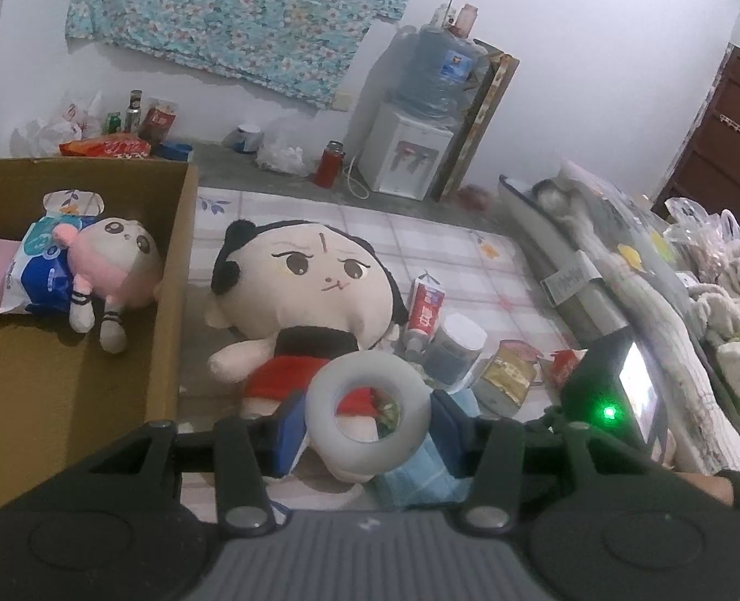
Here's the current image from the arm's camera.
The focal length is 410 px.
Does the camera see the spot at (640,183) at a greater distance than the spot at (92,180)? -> yes
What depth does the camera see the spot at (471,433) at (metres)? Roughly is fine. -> 0.1 m
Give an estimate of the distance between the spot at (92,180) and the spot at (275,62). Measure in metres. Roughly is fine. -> 1.4 m
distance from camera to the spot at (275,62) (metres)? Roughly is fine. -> 1.5 m
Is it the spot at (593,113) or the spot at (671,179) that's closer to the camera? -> the spot at (593,113)
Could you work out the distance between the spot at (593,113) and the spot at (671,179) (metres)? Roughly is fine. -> 0.9 m
